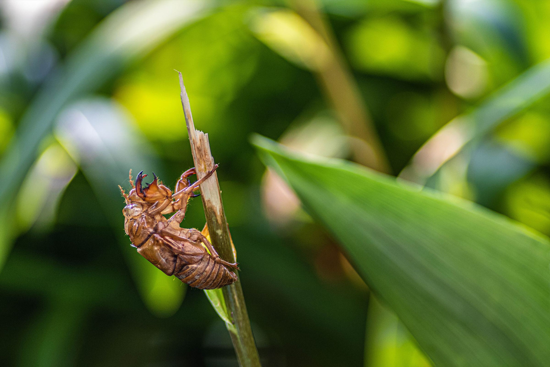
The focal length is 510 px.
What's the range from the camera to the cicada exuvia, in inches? Around 4.1 inches.
